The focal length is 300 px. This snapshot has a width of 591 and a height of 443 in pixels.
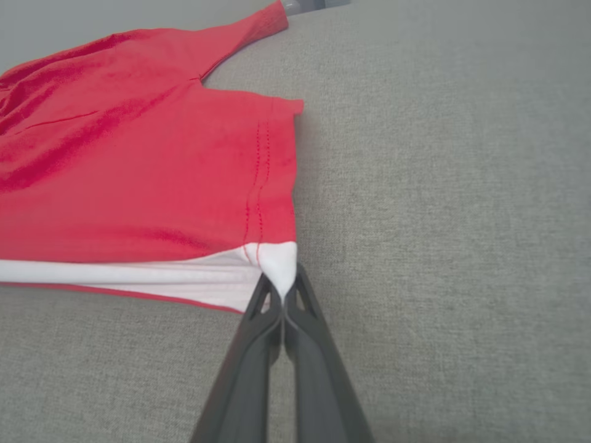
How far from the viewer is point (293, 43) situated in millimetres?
266

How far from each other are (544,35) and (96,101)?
357 millimetres

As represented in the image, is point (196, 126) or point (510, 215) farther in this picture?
point (196, 126)

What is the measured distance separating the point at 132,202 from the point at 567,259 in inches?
9.02

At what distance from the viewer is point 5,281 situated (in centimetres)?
16.6

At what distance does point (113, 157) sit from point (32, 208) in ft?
0.200

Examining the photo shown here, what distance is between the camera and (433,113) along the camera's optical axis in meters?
0.202

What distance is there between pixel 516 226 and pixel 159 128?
0.736ft

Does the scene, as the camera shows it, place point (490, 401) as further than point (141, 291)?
No

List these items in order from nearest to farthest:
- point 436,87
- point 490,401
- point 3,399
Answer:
point 490,401, point 3,399, point 436,87

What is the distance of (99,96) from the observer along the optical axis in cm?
24.2

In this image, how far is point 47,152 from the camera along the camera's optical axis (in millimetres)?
210

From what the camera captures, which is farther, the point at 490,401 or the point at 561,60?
the point at 561,60

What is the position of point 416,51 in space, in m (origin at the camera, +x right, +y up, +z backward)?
(0.094, 0.133, -0.241)

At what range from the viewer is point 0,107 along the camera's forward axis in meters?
0.261

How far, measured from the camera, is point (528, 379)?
0.123m

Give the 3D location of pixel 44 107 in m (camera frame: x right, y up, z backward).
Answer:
(-0.223, 0.101, -0.252)

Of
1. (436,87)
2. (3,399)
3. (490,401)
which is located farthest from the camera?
(436,87)

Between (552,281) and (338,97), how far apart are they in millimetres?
165

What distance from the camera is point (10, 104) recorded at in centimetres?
26.1

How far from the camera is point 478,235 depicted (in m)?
0.155

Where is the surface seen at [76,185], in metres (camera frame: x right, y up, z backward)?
(-0.146, 0.024, -0.193)

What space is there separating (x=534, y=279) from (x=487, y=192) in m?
0.049
